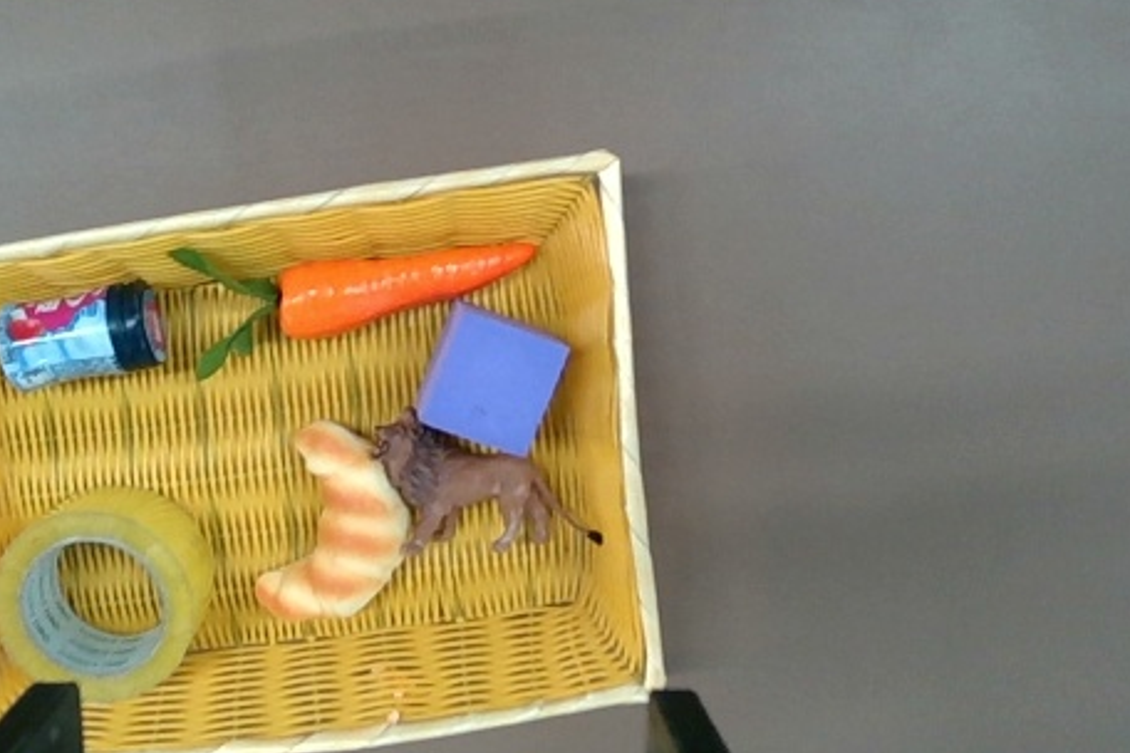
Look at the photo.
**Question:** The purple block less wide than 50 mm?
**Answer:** No.

